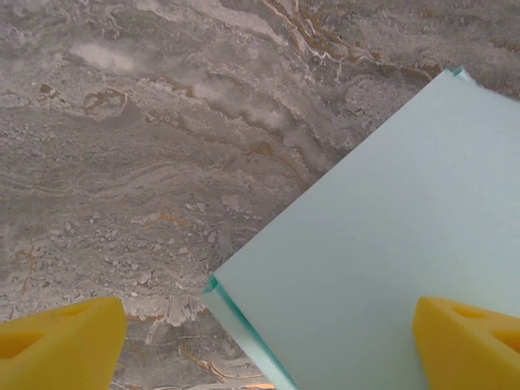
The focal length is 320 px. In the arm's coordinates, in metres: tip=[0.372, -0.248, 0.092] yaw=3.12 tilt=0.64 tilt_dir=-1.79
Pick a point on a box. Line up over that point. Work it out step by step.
Box: pixel (382, 236)
Where the gripper would land: (261, 306)
Gap right in the picture ≈ 0.042 m
Gap up in the picture ≈ 0.024 m
Picture right, in the arm's axes = (cos(yaw), sin(yaw)) = (cos(3.12), sin(3.12)) = (-1.000, 0.022)
Picture up, in the arm's axes = (-sin(yaw), cos(yaw)) = (-0.022, -1.000)
Move = gap right × picture right + gap up × picture up = 0.042 × (-1.000, 0.022) + 0.024 × (-0.022, -1.000) = (-0.043, -0.023) m
New position = tip + move = (0.372, -0.248) + (-0.043, -0.023) = (0.329, -0.271) m
Distance to move = √((-0.043)² + (-0.023)²) = 0.049 m
Lined up before moving (within 0.02 m)? 0.049 ≥ 0.02, so no
